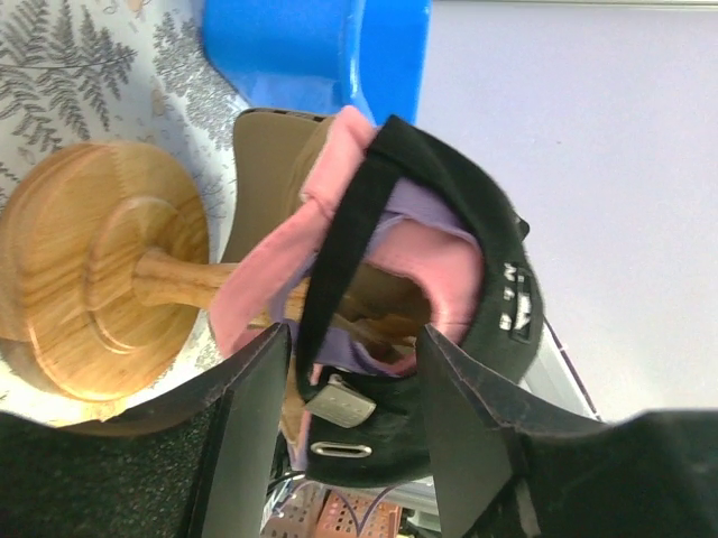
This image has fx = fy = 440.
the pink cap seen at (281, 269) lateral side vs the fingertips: left
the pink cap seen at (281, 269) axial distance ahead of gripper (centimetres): 2.8
